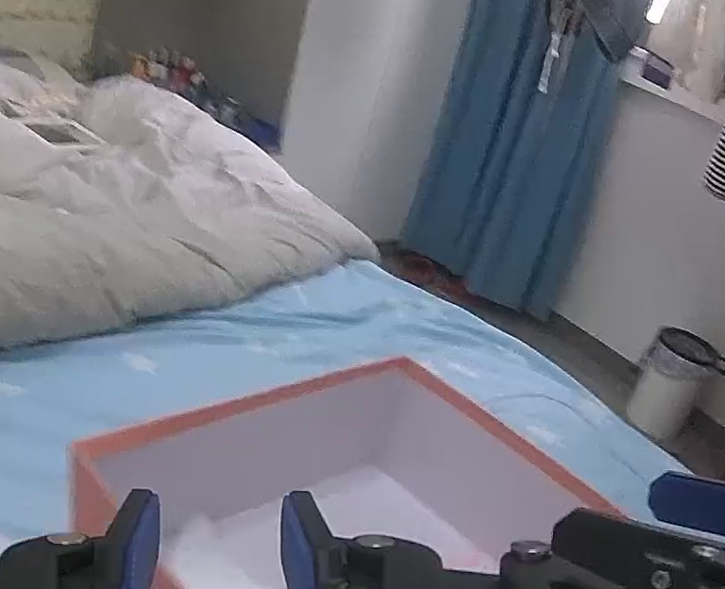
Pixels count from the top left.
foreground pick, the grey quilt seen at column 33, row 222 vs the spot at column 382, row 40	grey quilt seen at column 33, row 222
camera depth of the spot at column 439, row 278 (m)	2.6
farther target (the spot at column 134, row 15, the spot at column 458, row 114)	spot at column 458, row 114
